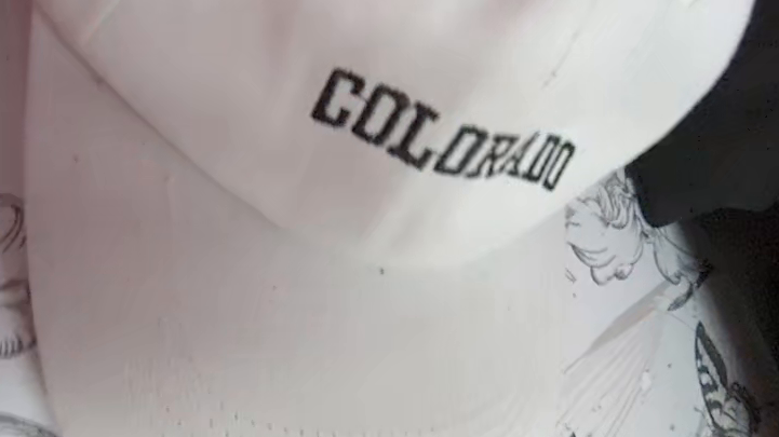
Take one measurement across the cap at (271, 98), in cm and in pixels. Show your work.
Actual size ≈ 17.5 cm
Endpoints: (28, 98), (698, 98)
Apparent size = 698 − 28 = 670 px
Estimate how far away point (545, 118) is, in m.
0.174
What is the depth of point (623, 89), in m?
0.183
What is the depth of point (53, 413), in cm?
17.6
